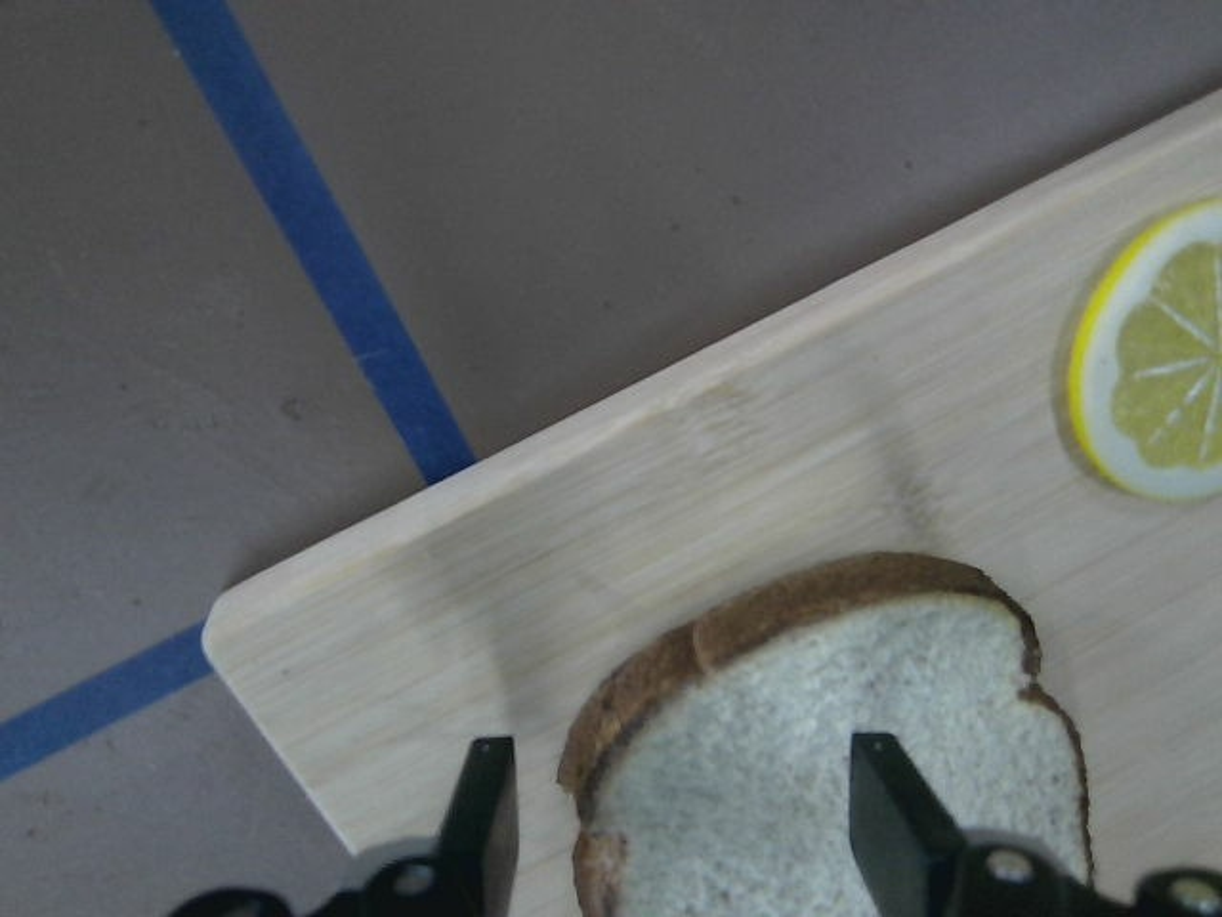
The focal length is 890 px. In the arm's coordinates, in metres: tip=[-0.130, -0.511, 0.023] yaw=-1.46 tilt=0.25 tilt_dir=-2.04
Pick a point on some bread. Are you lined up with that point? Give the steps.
Bread: at (707, 755)
Spot straight below the gripper: (679, 776)
Gap right in the picture ≈ 0.005 m
Gap up in the picture ≈ 0.003 m
Picture right, in the arm's axes = (cos(yaw), sin(yaw)) = (cos(-1.46), sin(-1.46)) = (0.111, -0.994)
Picture up, in the arm's axes = (-sin(yaw), cos(yaw)) = (0.994, 0.111)
Move = gap right × picture right + gap up × picture up = 0.005 × (0.111, -0.994) + 0.003 × (0.994, 0.111) = (0.004, -0.005) m
Goal = tip + move = (-0.130, -0.511) + (0.004, -0.005) = (-0.126, -0.516) m
Distance to move = √(0.004² + (-0.005)²) = 0.006 m
Lined up (within 0.02 m)? 0.006 < 0.02, so yes
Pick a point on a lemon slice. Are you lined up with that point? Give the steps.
Lemon slice: at (1148, 344)
Spot straight below the gripper: (679, 776)
Gap right in the picture ≈ 0.091 m
Gap up in the picture ≈ 0.073 m
Picture right, in the arm's axes = (cos(yaw), sin(yaw)) = (cos(-1.46), sin(-1.46)) = (0.111, -0.994)
Picture up, in the arm's axes = (-sin(yaw), cos(yaw)) = (0.994, 0.111)
Move = gap right × picture right + gap up × picture up = 0.091 × (0.111, -0.994) + 0.073 × (0.994, 0.111) = (0.083, -0.082) m
Goal = tip + move = (-0.130, -0.511) + (0.083, -0.082) = (-0.047, -0.593) m
Distance to move = √(0.083² + (-0.082)²) = 0.117 m
Lined up (within 0.02 m)? 0.117 ≥ 0.02, so no
